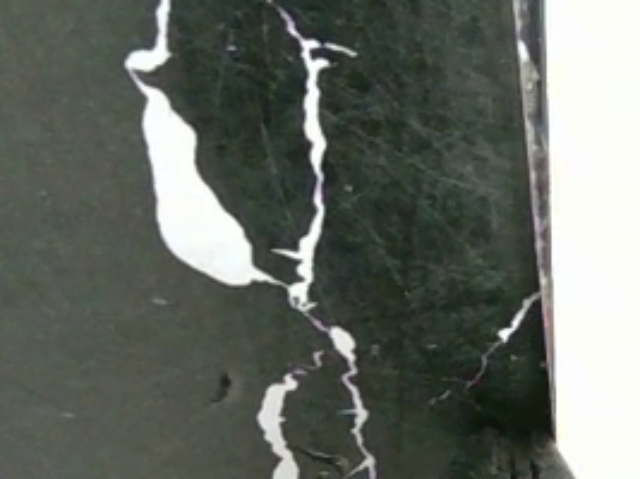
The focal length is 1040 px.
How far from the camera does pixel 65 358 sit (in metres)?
0.131

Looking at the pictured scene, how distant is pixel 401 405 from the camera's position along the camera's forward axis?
0.454 ft

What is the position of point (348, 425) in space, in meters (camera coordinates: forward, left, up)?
(0.140, -0.004, -0.025)

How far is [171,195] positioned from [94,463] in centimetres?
4.5

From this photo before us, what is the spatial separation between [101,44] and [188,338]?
0.039 meters

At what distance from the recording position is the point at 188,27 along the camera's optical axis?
4.14 inches

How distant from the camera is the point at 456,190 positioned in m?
0.117

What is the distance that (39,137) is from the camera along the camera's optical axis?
0.113 metres

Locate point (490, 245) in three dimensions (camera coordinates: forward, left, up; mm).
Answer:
(122, -20, -1)

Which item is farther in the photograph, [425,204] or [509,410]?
[509,410]

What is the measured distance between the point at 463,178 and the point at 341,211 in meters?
0.014

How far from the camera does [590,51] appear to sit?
0.346 feet

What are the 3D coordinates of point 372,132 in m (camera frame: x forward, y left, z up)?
(0.112, -0.006, 0.011)

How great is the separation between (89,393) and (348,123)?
1.98 inches

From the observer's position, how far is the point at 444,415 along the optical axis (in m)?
0.140

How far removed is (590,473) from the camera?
0.474 feet

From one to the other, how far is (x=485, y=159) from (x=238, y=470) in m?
0.059

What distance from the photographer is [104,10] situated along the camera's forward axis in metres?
0.104

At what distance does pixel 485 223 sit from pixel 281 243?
2.3cm

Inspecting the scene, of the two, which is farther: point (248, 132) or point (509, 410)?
point (509, 410)
